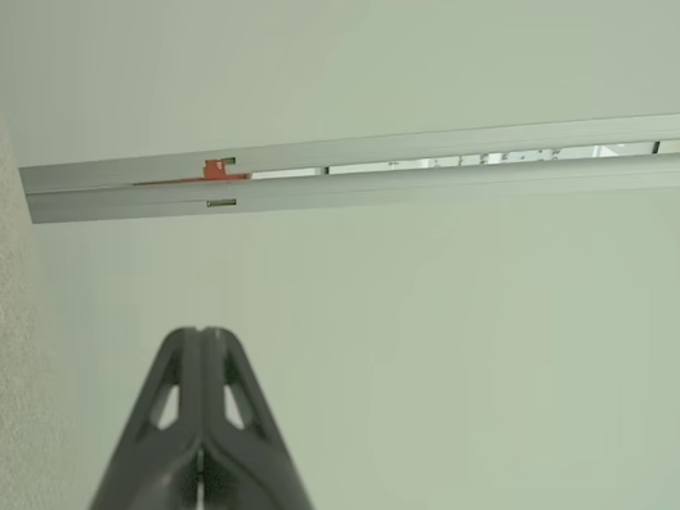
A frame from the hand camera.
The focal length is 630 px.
(1) From where this photo was taken, how far away is the spot at 327,113 (cm)? No need to be exact.
Solution: 72 centimetres
(2) What is the distance between the camera and the spot at 365,21 (cm)? No need to be exact.
Solution: 68 centimetres
(3) I'd like the distance from the camera to the spot at 86,232. (Unit: cm) No need to be exact.
Solution: 73 centimetres
(4) What's the distance from my viewpoint to the spot at 465,229 (cm)? No need to be exact.
Solution: 80 centimetres
